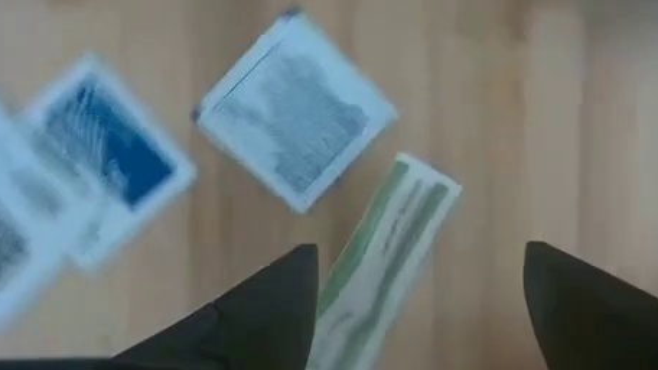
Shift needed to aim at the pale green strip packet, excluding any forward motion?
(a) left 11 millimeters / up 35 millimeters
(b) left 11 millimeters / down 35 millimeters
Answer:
b
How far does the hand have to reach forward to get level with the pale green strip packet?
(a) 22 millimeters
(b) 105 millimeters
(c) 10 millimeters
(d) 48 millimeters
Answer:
d
